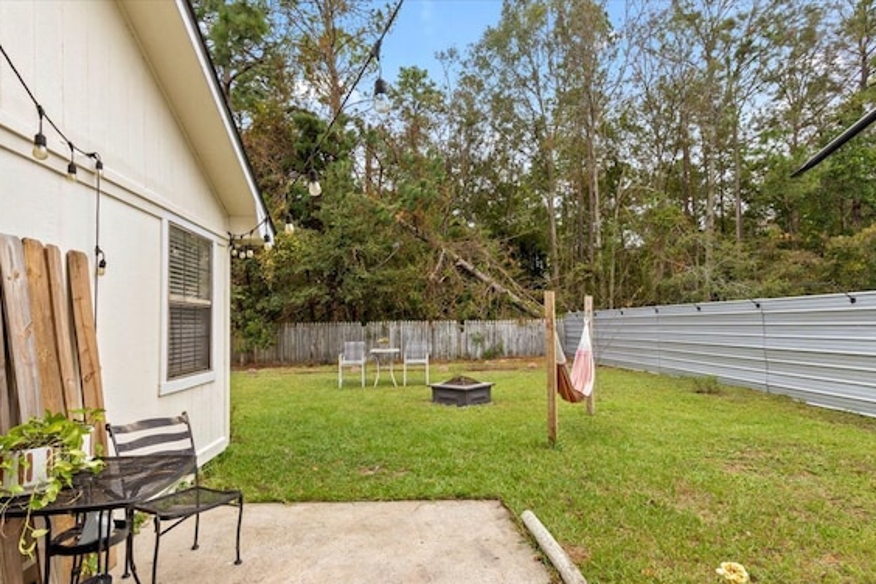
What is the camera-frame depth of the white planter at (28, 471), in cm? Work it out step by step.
Edges: (4, 468), (50, 468)
Physical size parallel to the image plane ≈ 15.5 cm
Size in the image = 50 − 4 = 46 px
Focal length ≈ 480 px
Depth = focal length × physical size / size in the image = 480 × 15.5 / 46 = 161.7 cm
